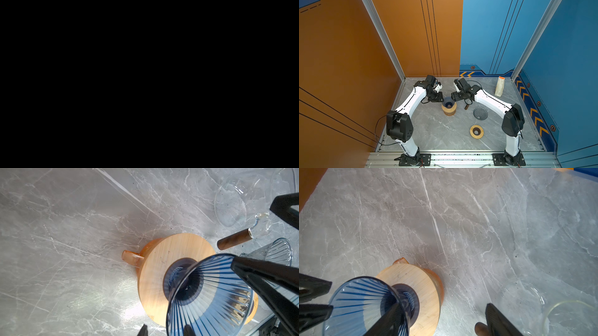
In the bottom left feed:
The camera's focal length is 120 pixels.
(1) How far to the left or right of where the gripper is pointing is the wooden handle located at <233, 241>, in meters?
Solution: It's 0.134 m to the right.
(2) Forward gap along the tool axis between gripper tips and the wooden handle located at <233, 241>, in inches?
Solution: That'd be 6.6 in.
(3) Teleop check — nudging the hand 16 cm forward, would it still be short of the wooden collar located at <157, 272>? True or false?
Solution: False
